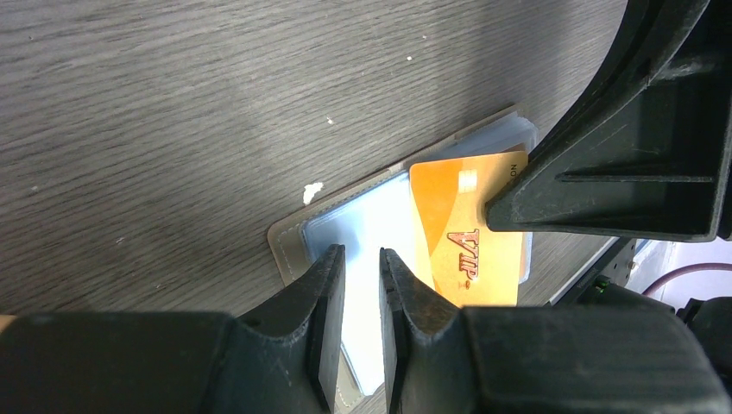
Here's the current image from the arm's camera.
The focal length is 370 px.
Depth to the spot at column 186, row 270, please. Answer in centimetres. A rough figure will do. The depth is 12 cm.
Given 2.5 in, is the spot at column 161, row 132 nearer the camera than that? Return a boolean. False
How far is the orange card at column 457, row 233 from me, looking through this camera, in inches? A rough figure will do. The orange card at column 457, row 233 sits about 7 in away.
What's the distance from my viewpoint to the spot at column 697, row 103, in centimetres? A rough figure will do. Somewhere near 13 cm.
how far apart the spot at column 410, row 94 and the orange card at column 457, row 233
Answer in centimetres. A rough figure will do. 7 cm
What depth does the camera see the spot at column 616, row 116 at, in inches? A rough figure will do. Looks like 5 in.
